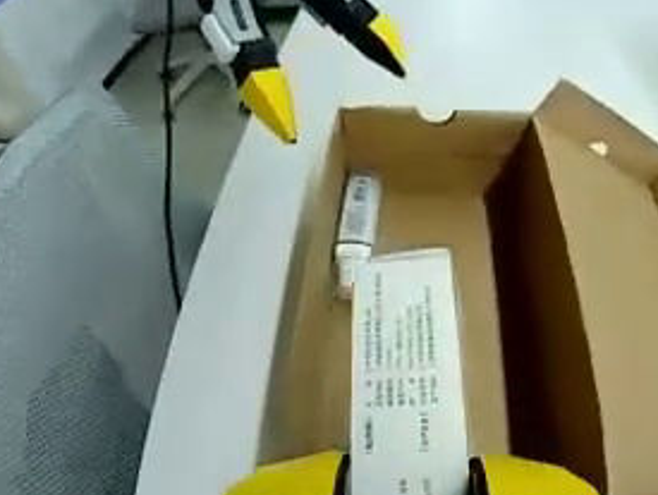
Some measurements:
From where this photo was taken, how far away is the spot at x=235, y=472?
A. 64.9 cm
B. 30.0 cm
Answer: B. 30.0 cm
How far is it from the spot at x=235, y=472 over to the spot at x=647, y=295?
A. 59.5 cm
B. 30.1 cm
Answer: B. 30.1 cm
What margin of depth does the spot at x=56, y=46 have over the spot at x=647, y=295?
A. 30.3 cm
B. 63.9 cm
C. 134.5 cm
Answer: C. 134.5 cm
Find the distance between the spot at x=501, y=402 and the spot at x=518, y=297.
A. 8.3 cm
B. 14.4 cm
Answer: A. 8.3 cm
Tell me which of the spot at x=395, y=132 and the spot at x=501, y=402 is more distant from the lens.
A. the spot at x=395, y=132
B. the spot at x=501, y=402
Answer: A. the spot at x=395, y=132
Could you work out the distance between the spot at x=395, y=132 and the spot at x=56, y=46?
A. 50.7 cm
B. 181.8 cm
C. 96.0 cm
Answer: B. 181.8 cm
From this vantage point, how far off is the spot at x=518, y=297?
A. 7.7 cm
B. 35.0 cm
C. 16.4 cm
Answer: B. 35.0 cm
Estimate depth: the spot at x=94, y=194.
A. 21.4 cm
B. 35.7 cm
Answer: B. 35.7 cm
